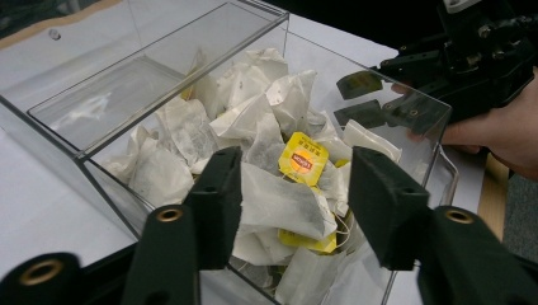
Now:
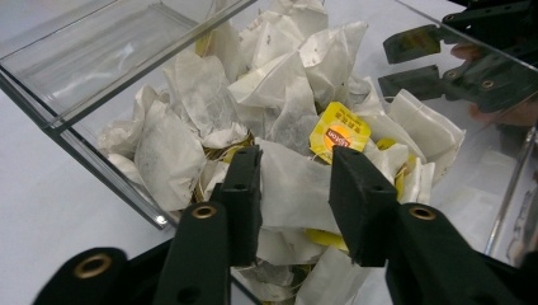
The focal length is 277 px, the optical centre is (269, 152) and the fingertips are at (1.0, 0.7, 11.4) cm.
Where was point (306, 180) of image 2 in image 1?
[275, 192]
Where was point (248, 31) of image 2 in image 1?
[223, 78]
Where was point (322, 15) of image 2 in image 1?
[283, 65]
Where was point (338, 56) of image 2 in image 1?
[296, 96]
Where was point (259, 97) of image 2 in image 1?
[235, 130]
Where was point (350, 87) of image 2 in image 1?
[309, 119]
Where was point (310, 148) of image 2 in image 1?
[279, 169]
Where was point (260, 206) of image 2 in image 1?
[240, 212]
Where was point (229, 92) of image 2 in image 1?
[210, 127]
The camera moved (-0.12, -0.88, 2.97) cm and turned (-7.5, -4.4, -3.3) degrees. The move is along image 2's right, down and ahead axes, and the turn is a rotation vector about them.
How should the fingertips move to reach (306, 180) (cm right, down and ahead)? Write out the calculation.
Same point in image 1: (275, 192)
Lens distortion: small
Corrected for the turn = (275, 192) rotated by (7.5, 4.4, 3.3) degrees = (295, 156)
Parallax in y = 156 − 180 = -24 px
Pixels from centre = 156 − 152 = 4 px
Depth = (focal length × move down − pixels from centre × move ahead) ÷ parallax = (277 × (-0.88) − 4 × 2.97) ÷ (-24) = (-243.76 − 11.88) ÷ (-24) = -255.64 ÷ (-24) = 10.7 cm
Right of the camera = (x − centre x) × depth ÷ focal length = (306 − 269) × 10.7 ÷ 277 = 1.4 cm
Down from the camera = (y − centre y) × depth ÷ focal length = (180 − 152) × 10.7 ÷ 277 = 1.1 cm
From the fingertips = (right, down, depth) − fingertips = (1.4, 1.1, 10.7) − (1.0, 0.7, 11.4) = (0.4, 0.4, -0.7) cm
Between the fingers? yes
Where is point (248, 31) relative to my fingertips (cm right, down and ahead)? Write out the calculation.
Same point in image 1: (223, 78)
Lens distortion: small
Corrected for the turn = (223, 78) rotated by (7.5, 4.4, 3.3) degrees = (249, 36)
Parallax in y = 36 − 31 = 5 px, too small to triangulate
Estimated depth ≈ 15.4 cm
Right of the camera = (x − centre x) × depth ÷ focal length = (248 − 269) × 15.4 ÷ 277 = -1.2 cm
Down from the camera = (y − centre y) × depth ÷ focal length = (31 − 152) × 15.4 ÷ 277 = -6.7 cm
From the fingertips = (right, down, depth) − fingertips = (-1.2, -6.7, 15.4) − (1.0, 0.7, 11.4) = (-2.2, -7.4, 4.0) cm
Between the fingers? no
